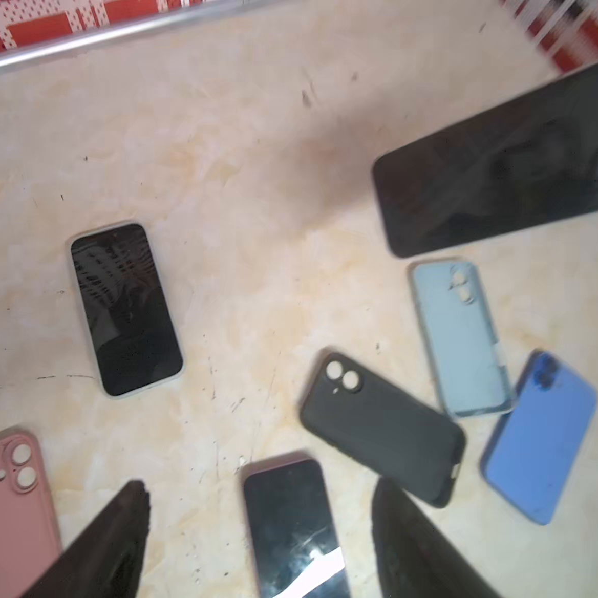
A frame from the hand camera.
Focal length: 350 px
wrist cam: the pink case at (1, 540) above or below the jaws' center line, how far
Roughly is fine.
Down by 0.18 metres.
Q: lateral offset of the black phone case at (401, 438) from the end effector's fingertips. Roughly is fine.
Right by 0.13 metres.
What's the distance from the claw tips to the pale blue-grey phone case at (475, 389)? Roughly is fine.
Approximately 0.33 metres.
how much further forward from the fingertips to the black phone case at (401, 438)
Roughly is fine.
Approximately 0.17 metres.
What lateral offset do the fingertips have to make up to be aligned with the pink case at (1, 540)? Roughly is fine.
Left by 0.20 metres.
